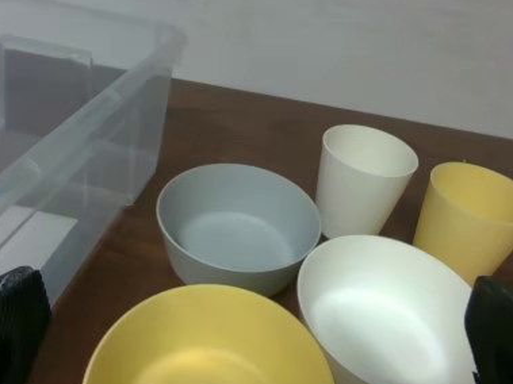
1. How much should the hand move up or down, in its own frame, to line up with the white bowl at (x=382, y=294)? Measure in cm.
16 centimetres down.
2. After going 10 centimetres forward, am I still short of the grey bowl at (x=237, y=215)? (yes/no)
Yes.
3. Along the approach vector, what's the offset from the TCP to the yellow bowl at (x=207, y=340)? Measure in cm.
12 centimetres.
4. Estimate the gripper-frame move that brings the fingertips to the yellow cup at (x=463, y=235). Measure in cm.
15 centimetres to the right, 11 centimetres down, 18 centimetres forward.
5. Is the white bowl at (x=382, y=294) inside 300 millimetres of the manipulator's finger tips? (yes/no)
Yes.
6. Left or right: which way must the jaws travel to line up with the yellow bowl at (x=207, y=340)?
Left.
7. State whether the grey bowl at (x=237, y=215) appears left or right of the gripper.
Left.
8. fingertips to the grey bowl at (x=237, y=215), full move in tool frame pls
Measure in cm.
1 centimetre to the left, 14 centimetres down, 25 centimetres forward.
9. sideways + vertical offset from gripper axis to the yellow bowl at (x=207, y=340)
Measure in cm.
3 centimetres to the left, 14 centimetres down.
